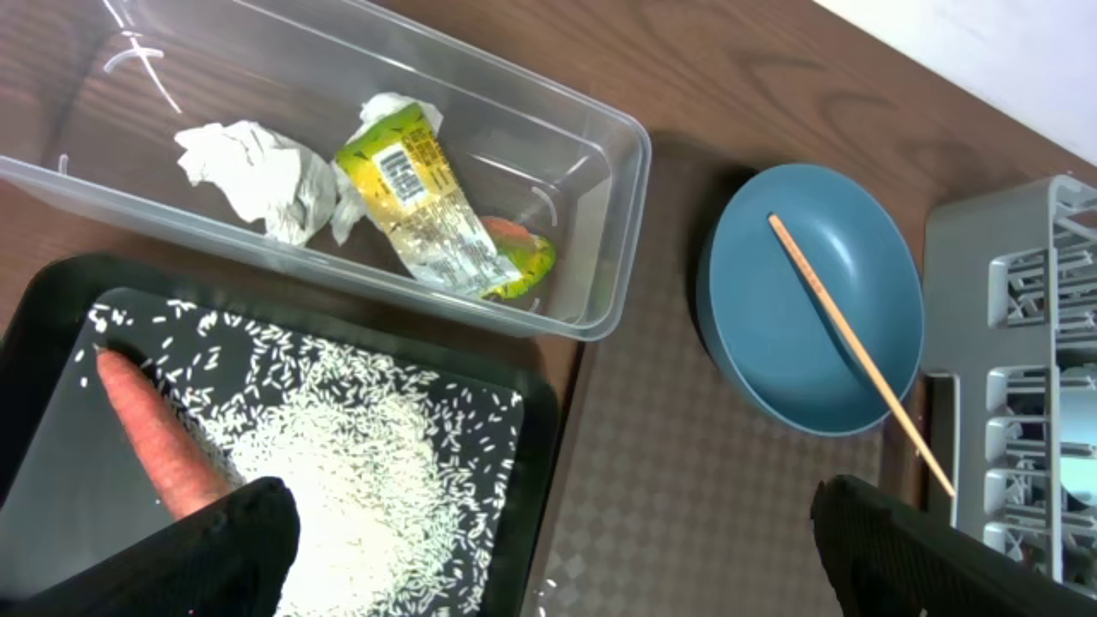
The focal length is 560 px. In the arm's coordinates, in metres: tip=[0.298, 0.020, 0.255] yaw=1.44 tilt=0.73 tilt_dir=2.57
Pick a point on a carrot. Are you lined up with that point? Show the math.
Carrot: pixel (189, 482)
Where the gripper would land if it went straight down: (395, 440)
Offset right in the image ≈ -0.103 m
Offset up in the image ≈ -0.020 m
Image right, in the arm's axes = (cos(yaw), sin(yaw)) = (cos(1.44), sin(1.44)) = (0.130, 0.991)
Image up, in the arm's axes = (-sin(yaw), cos(yaw)) = (-0.991, 0.130)
Move = offset right × image right + offset up × image up = -0.103 × (0.130, 0.991) + (-0.020) × (-0.991, 0.130) = (0.006, -0.105) m
Target = tip + move = (0.298, 0.020) + (0.006, -0.105) = (0.304, -0.085) m
Distance to move = √(0.006² + (-0.105)²) = 0.105 m
Lined up (within 0.02 m)? 0.105 ≥ 0.02, so no
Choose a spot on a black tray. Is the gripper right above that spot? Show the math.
Black tray: pixel (77, 280)
Where the gripper would land if it went straight down: (395, 440)
Offset right in the image ≈ -0.169 m
Offset up in the image ≈ 0.084 m
Image right, in the arm's axes = (cos(yaw), sin(yaw)) = (cos(1.44), sin(1.44)) = (0.130, 0.991)
Image up, in the arm's axes = (-sin(yaw), cos(yaw)) = (-0.991, 0.130)
Move = offset right × image right + offset up × image up = -0.169 × (0.130, 0.991) + 0.084 × (-0.991, 0.130) = (-0.105, -0.157) m
Target = tip + move = (0.298, 0.020) + (-0.105, -0.157) = (0.193, -0.137) m
Distance to move = √((-0.105)² + (-0.157)²) = 0.189 m
Lined up (within 0.02 m)? 0.189 ≥ 0.02, so no
